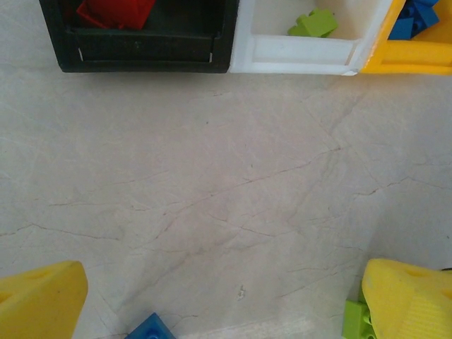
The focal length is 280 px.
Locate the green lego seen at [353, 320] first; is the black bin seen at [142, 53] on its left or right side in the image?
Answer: left
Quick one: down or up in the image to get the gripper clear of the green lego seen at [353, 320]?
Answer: up
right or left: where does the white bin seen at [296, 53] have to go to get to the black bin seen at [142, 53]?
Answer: left
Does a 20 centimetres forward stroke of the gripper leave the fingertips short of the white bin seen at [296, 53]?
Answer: No.
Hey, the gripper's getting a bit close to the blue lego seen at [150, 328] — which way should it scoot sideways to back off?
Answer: right
